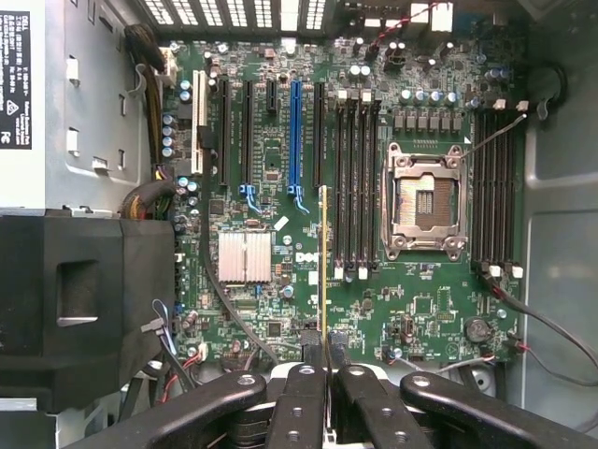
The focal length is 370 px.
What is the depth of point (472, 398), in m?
0.09
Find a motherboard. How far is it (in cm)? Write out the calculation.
Position in the image: (358, 219)
Opposite edges: (342, 38), (351, 357)
Size in pixels = sqrt((351 - 342)^2 + (357 - 38)^2) = 319 px
Actual size: about 28.2 cm
Depth = focal length * actual size / size in pixels = 370 * 28.2 / 319 = 32.7 cm
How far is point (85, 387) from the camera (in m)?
0.19
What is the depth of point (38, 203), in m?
0.17
